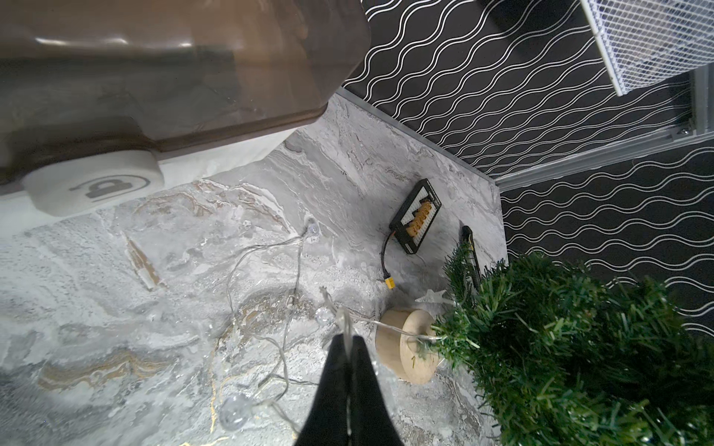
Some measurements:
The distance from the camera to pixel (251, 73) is 12 cm.
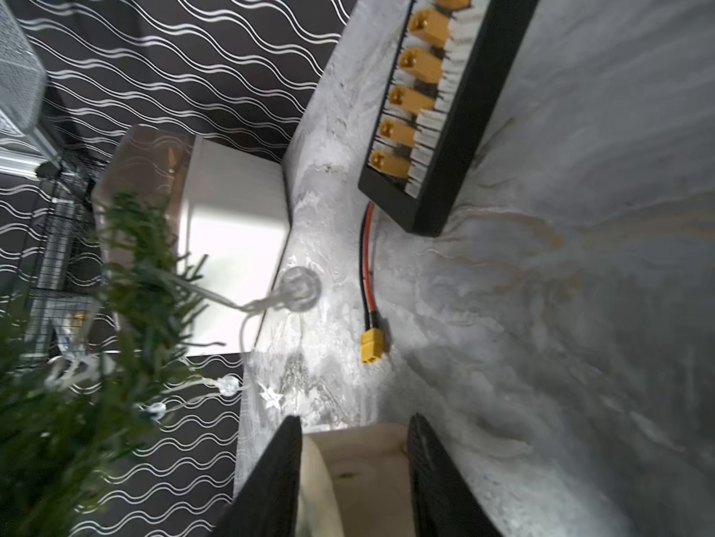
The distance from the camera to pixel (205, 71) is 43 cm.
